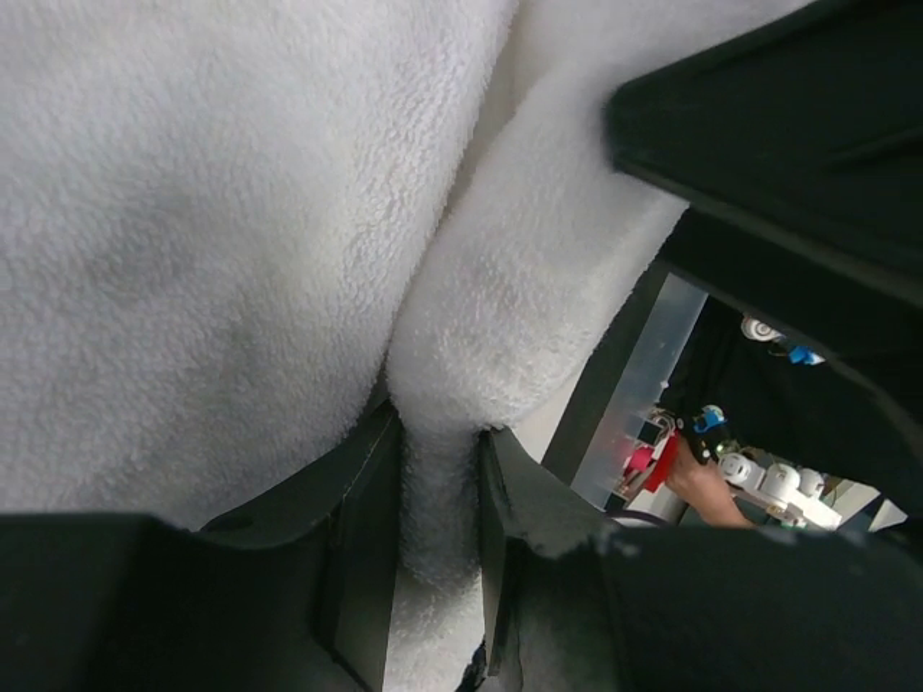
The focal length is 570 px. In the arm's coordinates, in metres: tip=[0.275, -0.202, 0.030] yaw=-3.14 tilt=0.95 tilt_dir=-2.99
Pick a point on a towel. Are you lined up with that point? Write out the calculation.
Towel: pixel (232, 173)
Spot straight below the gripper: (386, 386)
Offset right in the picture ≈ -0.027 m
Offset up in the picture ≈ 0.073 m
Picture right, in the arm's axes = (cos(yaw), sin(yaw)) = (cos(-3.14), sin(-3.14)) = (-1.000, -0.002)
Picture up, in the arm's axes = (-sin(yaw), cos(yaw)) = (0.002, -1.000)
Move = offset right * picture right + offset up * picture up = -0.027 * (-1.000, -0.002) + 0.073 * (0.002, -1.000) = (0.027, -0.073) m
New position = tip + move = (0.275, -0.202) + (0.027, -0.073) = (0.302, -0.275) m
Distance to move = sqrt(0.027^2 + (-0.073)^2) = 0.078 m
Lined up (within 0.02 m)? 0.078 >= 0.02, so no
